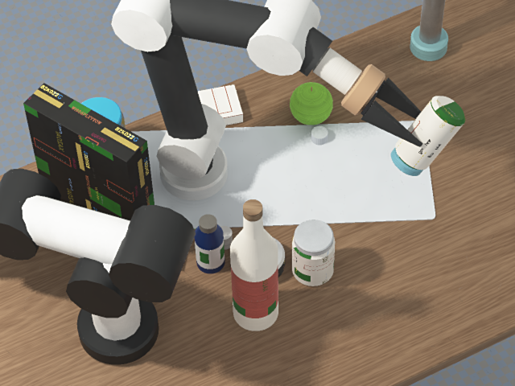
The jar located at (x=430, y=133): how long?
[1] 0.14 metres
[2] 0.07 metres
[1] 0.14 metres

Give me the depth of the jar located at (x=430, y=133).
[1] 1.16 metres
[2] 2.39 metres
[3] 3.44 metres
[4] 1.66 metres
[2] 2.39 metres

Set the gripper width for the jar located at (x=430, y=133): how wide is it?
[1] 0.03 metres
[2] 0.06 metres
[2] 0.06 metres

The cap vs the bottle located at (x=254, y=272), which is nearer the lens?
[1] the cap
[2] the bottle
[2] the bottle

